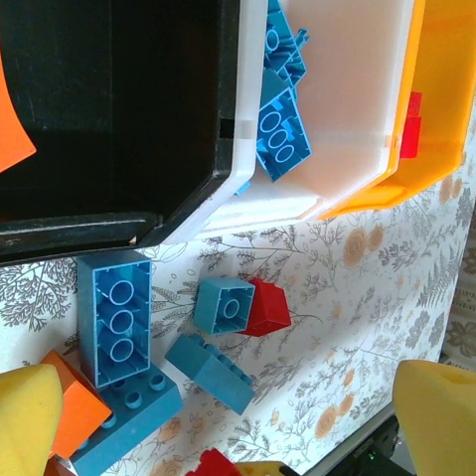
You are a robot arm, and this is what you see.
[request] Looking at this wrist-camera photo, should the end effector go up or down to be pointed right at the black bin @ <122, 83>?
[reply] up
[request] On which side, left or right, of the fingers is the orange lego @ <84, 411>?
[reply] left
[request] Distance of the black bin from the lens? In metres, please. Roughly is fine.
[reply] 0.18m
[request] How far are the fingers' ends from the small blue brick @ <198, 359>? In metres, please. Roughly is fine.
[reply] 0.15m
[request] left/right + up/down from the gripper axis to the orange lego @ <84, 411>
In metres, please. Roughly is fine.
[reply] left: 0.07m, down: 0.08m
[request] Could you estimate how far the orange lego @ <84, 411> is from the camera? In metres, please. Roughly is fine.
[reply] 0.18m
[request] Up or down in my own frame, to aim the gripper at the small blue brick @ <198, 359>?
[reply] down
